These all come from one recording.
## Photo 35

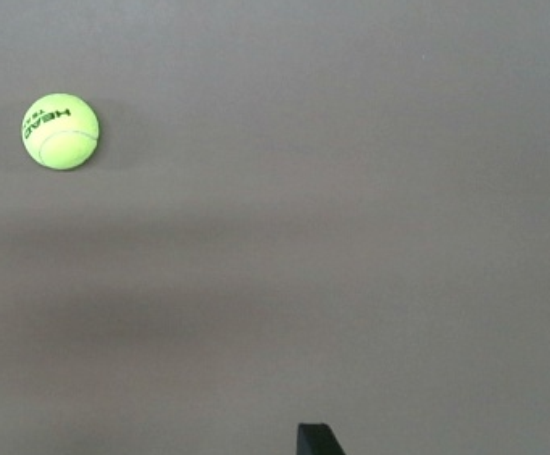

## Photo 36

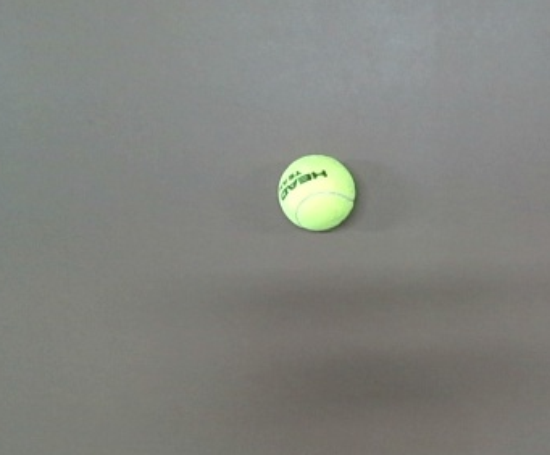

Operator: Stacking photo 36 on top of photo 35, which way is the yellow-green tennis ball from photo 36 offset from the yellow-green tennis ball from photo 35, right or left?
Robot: right
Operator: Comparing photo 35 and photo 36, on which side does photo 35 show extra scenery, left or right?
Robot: right
